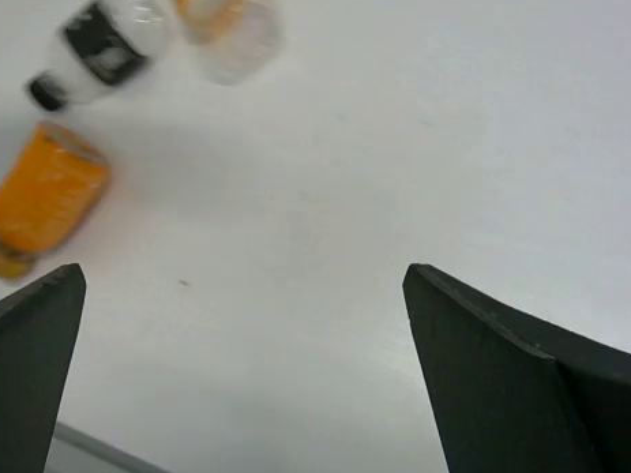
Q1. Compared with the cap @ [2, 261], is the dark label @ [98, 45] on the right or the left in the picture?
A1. right

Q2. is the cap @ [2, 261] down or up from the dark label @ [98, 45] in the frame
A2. down

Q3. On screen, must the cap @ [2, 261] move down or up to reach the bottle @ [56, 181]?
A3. up

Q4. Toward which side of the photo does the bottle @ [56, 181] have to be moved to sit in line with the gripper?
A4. right

